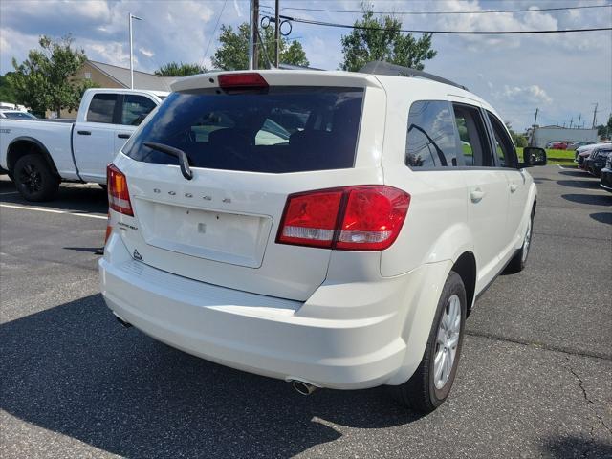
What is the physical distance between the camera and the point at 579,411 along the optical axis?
266 cm

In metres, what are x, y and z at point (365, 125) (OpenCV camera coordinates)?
(0.26, -0.45, 2.11)

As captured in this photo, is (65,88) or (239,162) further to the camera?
(65,88)

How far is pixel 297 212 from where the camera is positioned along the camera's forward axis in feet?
6.56

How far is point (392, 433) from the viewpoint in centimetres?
244

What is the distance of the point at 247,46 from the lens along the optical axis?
3269 cm

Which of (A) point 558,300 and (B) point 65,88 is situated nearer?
(A) point 558,300

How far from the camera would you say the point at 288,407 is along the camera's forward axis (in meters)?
2.63

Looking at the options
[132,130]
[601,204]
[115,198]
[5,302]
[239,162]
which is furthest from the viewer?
[601,204]

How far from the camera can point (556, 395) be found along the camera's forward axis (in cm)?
282

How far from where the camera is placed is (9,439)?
7.63ft

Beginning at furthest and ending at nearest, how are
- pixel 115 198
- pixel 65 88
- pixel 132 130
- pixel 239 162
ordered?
1. pixel 65 88
2. pixel 132 130
3. pixel 115 198
4. pixel 239 162

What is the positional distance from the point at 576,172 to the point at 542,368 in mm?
20130

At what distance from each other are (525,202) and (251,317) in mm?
3501

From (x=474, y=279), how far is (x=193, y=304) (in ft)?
5.79

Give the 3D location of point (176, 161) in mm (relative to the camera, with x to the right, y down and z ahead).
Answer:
(-640, -338, 2379)

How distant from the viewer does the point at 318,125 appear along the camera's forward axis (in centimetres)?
214

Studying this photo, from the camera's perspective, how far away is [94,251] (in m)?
5.67

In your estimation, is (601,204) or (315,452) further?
(601,204)

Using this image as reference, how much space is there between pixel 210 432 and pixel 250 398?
0.35 meters

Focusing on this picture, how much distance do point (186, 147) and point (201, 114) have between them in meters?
0.27

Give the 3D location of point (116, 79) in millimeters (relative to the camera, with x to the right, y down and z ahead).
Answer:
(-18870, -14877, 47906)

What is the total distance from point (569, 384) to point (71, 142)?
26.4 feet
